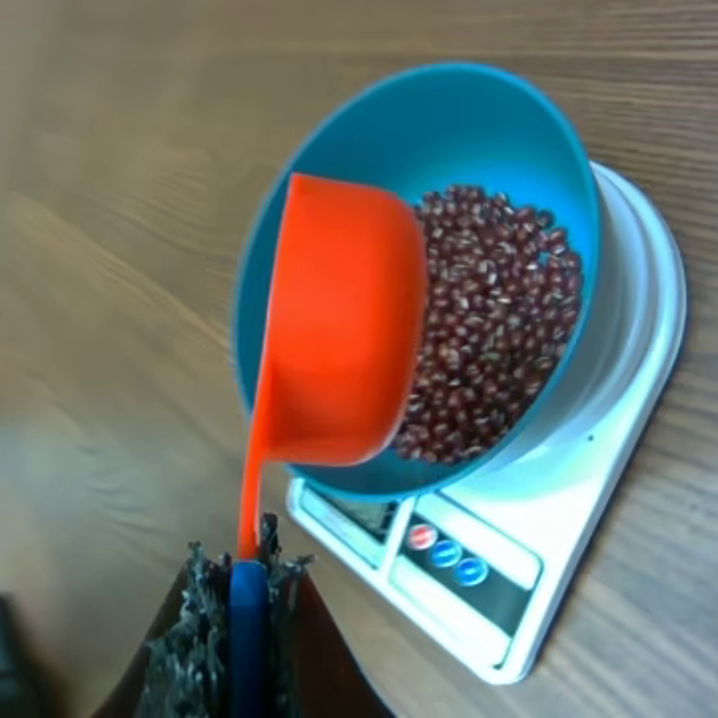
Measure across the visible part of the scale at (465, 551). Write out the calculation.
Real size: about 18.9 cm
Edge pixels: (388, 599), (686, 288)
Size in pixels = sqrt((686 - 388)^2 + (599 - 288)^2) = 431 px
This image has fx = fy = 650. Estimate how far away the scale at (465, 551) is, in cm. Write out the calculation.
Distance from the camera = focal length * real size / size in pixels = 650 * 18.9 / 431 = 28.5 cm
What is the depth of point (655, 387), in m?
0.245
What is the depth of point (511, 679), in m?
0.267
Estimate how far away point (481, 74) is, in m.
0.227
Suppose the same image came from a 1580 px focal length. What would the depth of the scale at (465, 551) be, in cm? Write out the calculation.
Distance from the camera = focal length * real size / size in pixels = 1580 * 18.9 / 431 = 69.3 cm
